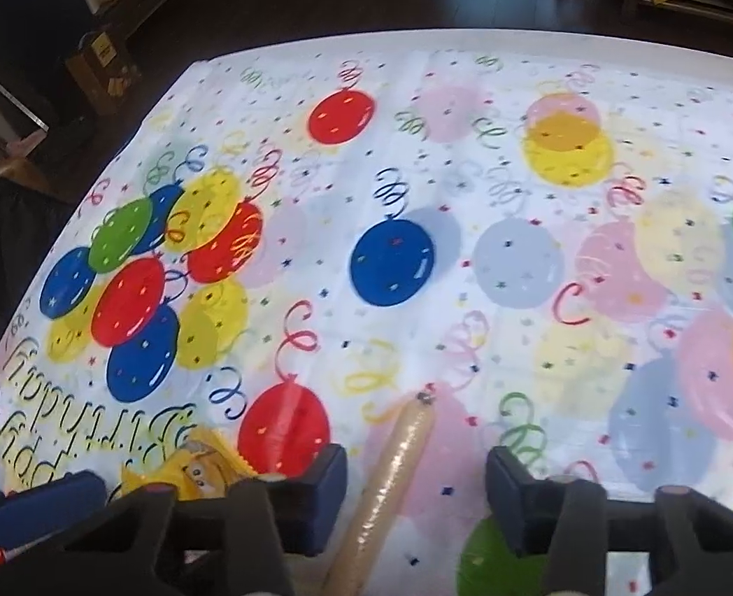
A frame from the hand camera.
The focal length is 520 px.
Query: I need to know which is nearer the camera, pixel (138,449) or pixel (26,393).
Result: Pixel (138,449)
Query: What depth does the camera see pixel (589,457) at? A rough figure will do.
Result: Roughly 163 millimetres
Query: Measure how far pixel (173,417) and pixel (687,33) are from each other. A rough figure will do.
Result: Roughly 1861 millimetres
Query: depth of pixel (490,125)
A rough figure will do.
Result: Roughly 258 millimetres
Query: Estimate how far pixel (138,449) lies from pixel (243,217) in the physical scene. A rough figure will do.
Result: Roughly 125 millimetres
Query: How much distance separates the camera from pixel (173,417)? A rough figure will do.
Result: Roughly 208 millimetres
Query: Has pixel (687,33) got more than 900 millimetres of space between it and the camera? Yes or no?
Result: Yes
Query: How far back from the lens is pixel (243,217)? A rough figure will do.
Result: Roughly 262 millimetres
